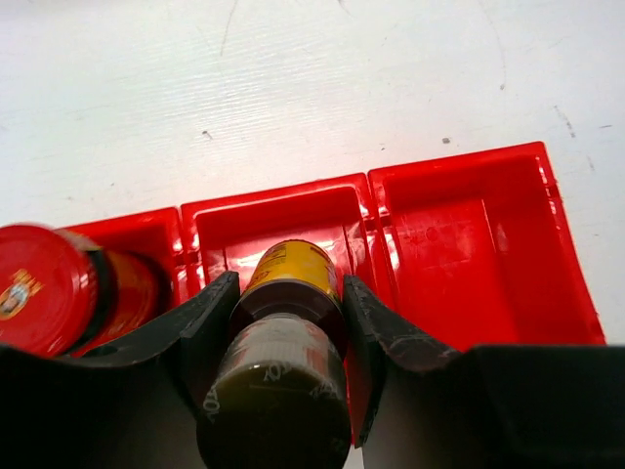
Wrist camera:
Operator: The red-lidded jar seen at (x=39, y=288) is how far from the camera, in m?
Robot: Roughly 0.174m from the viewpoint.
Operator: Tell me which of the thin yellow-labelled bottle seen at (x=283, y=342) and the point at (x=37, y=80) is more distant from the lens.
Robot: the point at (x=37, y=80)
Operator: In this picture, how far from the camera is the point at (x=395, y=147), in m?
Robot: Estimated at 0.328m.
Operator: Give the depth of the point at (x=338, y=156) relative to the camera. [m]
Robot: The point at (x=338, y=156) sits about 0.326m away.
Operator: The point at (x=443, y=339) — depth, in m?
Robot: The depth is 0.303m.
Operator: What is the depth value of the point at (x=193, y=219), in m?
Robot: Somewhere near 0.239m.
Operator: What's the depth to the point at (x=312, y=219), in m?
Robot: Estimated at 0.292m.
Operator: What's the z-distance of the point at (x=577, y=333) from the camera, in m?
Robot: Somewhere near 0.241m.
